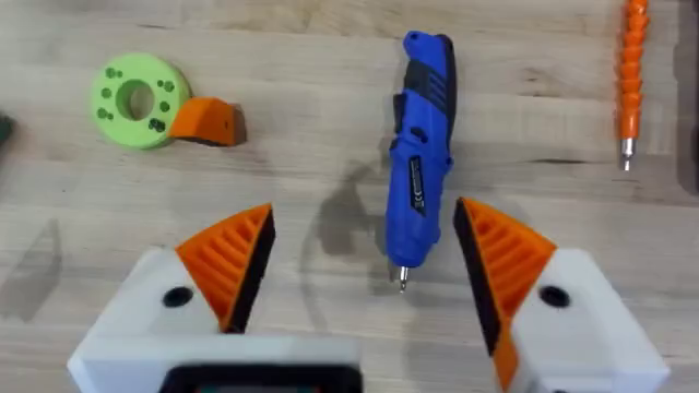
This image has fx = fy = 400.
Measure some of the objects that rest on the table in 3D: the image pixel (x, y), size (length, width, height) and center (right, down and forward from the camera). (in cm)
orange plastic piece: [203, 120]; [3.9, 2.7, 8.8]; [-12.0, -6.3, 34.5] cm

